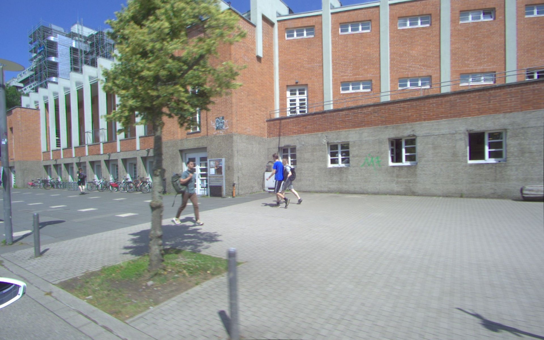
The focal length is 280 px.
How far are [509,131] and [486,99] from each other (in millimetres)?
1405

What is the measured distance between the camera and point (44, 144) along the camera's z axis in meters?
33.7

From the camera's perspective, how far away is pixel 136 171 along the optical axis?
24465 mm

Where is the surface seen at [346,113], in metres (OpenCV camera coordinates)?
(3.64, -2.91, 13.58)

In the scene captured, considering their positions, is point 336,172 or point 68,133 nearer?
point 336,172

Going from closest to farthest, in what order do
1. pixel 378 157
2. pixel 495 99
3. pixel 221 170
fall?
pixel 495 99 < pixel 378 157 < pixel 221 170

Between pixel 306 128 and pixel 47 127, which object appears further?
pixel 47 127

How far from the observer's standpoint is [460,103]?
11024 mm

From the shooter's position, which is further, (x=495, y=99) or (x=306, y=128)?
(x=306, y=128)

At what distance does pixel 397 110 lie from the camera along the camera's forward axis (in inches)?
485

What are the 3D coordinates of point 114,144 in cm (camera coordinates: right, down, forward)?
(-1383, -261, 2432)

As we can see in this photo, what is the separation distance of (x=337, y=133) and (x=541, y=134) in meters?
7.40

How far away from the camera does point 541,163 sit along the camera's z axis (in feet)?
32.0

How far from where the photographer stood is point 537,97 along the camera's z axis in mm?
9772

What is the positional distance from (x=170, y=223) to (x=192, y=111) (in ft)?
14.9

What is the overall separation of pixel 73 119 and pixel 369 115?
2976cm

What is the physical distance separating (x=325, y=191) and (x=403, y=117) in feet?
16.1

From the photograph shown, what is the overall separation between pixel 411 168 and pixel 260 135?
786 centimetres

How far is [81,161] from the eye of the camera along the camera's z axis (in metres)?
28.6

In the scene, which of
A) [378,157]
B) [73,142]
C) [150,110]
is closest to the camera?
[150,110]

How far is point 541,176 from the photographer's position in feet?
32.1

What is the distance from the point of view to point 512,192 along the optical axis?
10.2m

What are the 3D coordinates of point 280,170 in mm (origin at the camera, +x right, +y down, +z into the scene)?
(280, -146, 9769)
